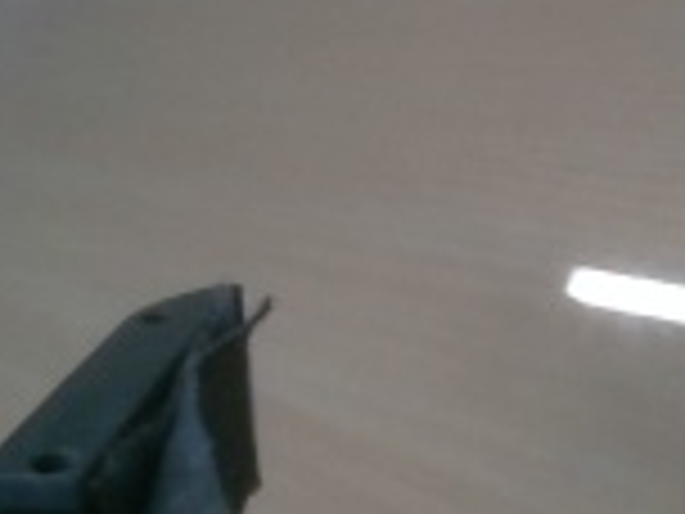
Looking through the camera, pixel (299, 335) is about 19 cm away.
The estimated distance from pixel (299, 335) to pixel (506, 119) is 6 cm.
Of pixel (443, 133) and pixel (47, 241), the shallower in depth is pixel (443, 133).
